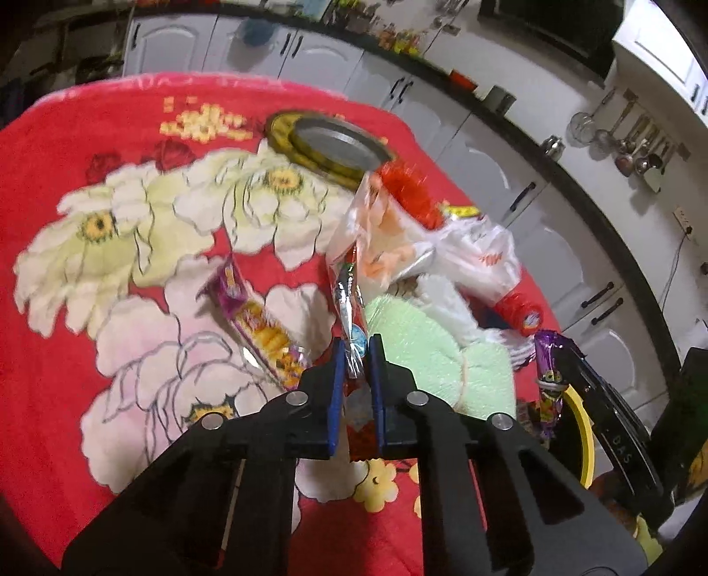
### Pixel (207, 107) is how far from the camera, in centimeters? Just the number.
24.5

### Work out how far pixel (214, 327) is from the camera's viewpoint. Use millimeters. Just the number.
135

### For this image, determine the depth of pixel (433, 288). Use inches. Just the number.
7.1

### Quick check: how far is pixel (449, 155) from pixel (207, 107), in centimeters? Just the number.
90.7

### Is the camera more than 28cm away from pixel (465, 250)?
no

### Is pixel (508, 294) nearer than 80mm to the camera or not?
no

